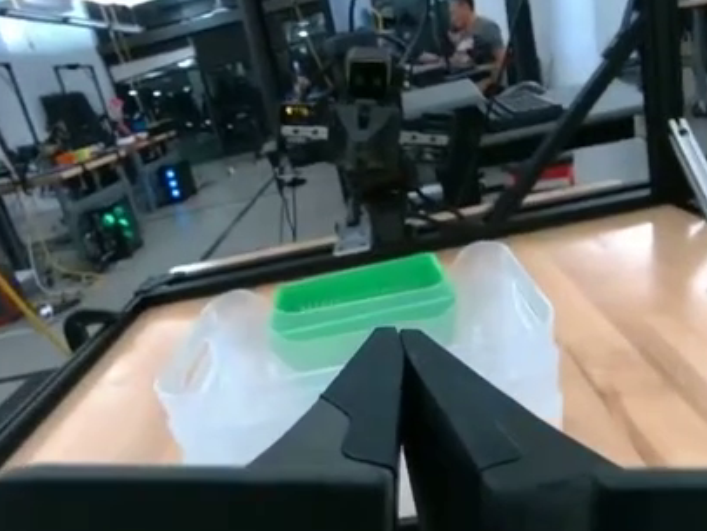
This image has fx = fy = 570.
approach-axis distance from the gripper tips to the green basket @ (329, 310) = 31.7 centimeters.
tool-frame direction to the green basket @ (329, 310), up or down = Down.
